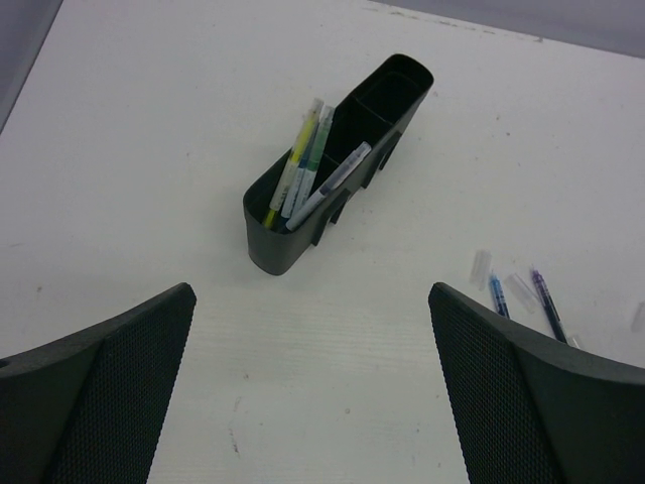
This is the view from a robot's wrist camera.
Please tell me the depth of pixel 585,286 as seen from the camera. 43.9 cm.
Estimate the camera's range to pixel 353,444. 33.2 cm.
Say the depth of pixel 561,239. 45.9 cm.
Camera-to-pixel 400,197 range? 44.1 cm.
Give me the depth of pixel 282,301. 36.9 cm.
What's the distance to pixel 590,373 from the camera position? 6.7 cm.
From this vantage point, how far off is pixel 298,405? 33.6 cm.
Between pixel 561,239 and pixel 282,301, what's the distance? 33.6 cm.
